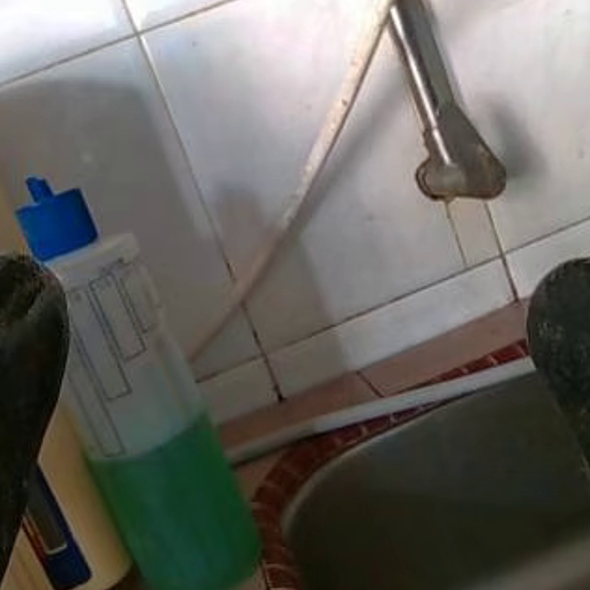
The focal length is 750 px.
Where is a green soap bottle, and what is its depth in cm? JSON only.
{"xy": [129, 393], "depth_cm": 33.7}
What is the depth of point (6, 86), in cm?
50.0
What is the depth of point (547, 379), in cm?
9.6
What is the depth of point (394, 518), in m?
0.472
